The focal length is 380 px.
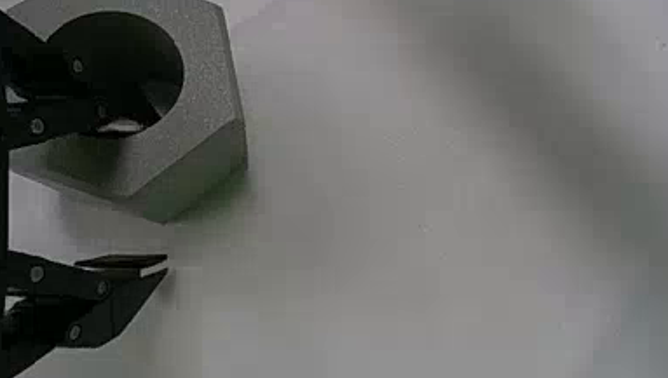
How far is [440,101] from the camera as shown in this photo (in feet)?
0.731

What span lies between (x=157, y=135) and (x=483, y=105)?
18.3 cm

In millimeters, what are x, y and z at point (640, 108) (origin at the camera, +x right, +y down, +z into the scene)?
(196, -51, 246)

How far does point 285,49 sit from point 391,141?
0.080 meters

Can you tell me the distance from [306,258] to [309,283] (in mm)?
12

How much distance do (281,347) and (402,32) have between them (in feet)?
0.626

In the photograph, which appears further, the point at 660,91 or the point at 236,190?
the point at 660,91

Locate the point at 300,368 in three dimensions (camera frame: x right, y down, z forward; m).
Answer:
(-0.016, 0.084, 0.173)

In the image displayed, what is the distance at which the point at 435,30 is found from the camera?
0.772ft

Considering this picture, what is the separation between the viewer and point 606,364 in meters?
0.198

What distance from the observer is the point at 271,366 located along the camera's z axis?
0.171m

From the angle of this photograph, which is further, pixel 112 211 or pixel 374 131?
pixel 374 131

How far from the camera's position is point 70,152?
0.387 ft

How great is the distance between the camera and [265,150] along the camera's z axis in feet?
0.648

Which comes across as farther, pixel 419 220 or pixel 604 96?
pixel 604 96

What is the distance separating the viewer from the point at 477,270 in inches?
7.87

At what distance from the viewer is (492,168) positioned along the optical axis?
21.7cm

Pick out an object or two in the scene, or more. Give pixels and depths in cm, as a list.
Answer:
- nut [199, 117]: 12.6 cm
